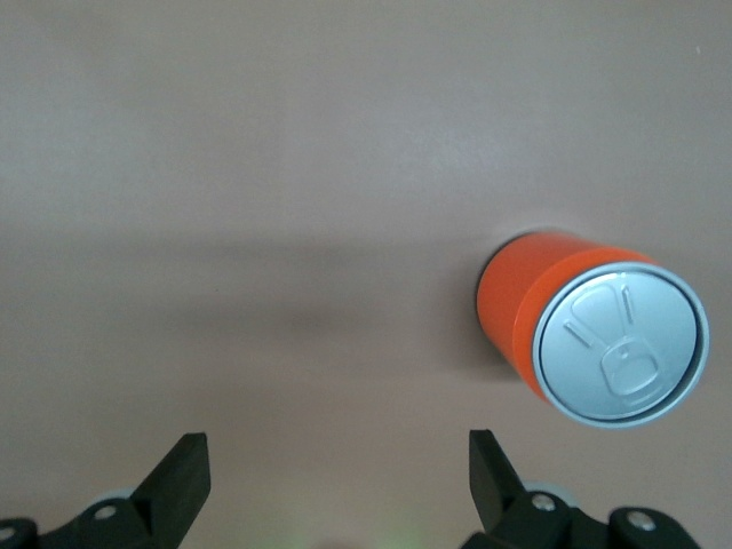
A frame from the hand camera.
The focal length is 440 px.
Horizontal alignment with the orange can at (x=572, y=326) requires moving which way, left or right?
right
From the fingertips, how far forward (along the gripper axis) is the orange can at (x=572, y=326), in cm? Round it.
25
